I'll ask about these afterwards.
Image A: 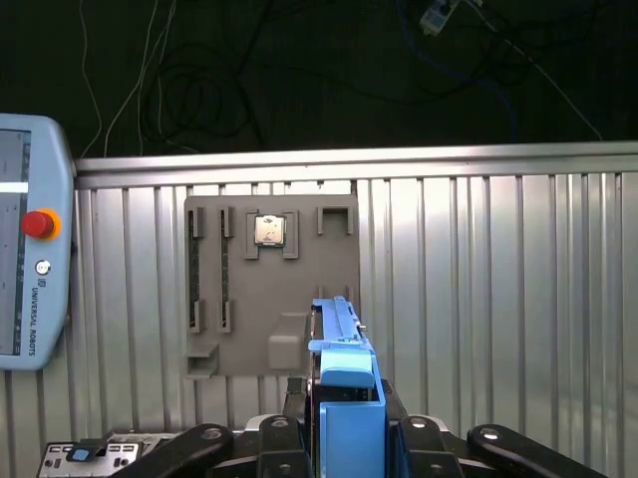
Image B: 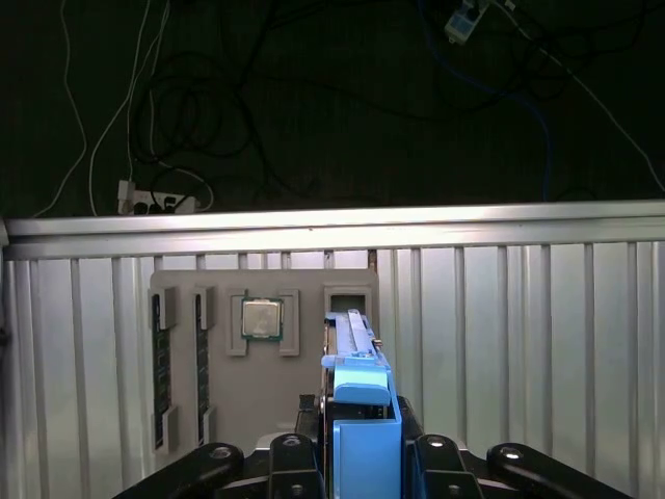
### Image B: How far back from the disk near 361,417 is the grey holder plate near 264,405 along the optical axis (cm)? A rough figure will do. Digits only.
24

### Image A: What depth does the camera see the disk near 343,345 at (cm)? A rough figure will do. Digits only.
15

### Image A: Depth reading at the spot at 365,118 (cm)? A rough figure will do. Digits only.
131

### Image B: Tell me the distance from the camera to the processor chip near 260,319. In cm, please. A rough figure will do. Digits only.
36

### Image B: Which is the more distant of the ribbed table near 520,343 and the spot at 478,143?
spot at 478,143

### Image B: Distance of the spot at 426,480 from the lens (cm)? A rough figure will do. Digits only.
9

